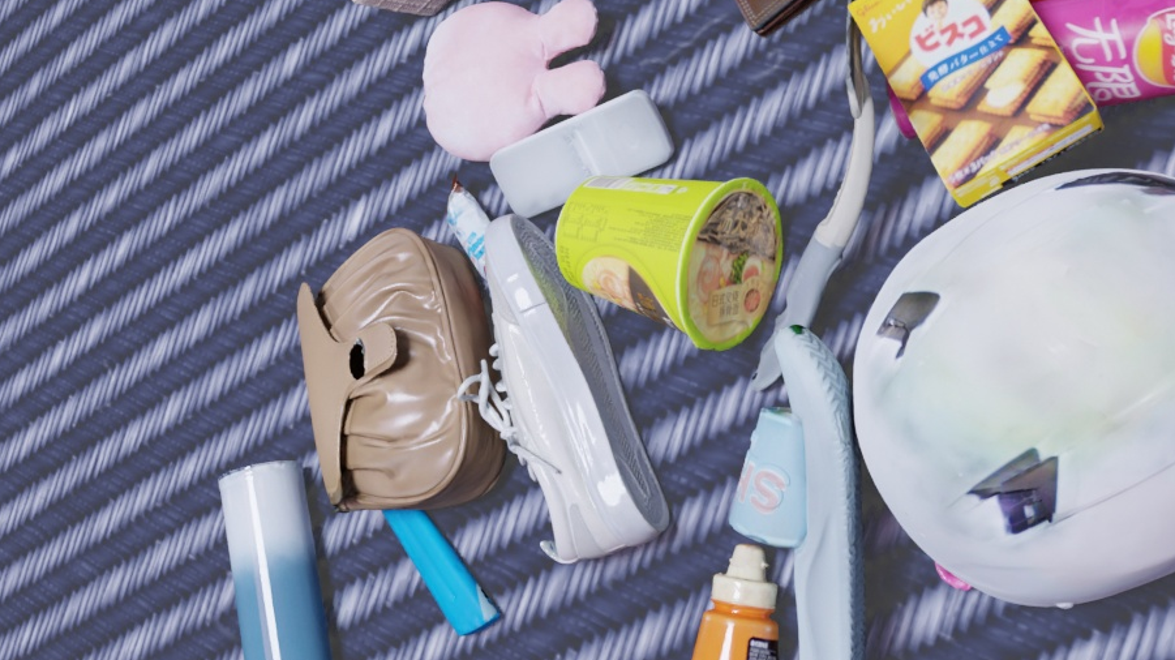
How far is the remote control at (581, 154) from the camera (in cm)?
86.2
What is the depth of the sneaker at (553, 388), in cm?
81.7
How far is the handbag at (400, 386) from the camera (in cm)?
87.1
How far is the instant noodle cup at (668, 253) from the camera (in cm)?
78.9
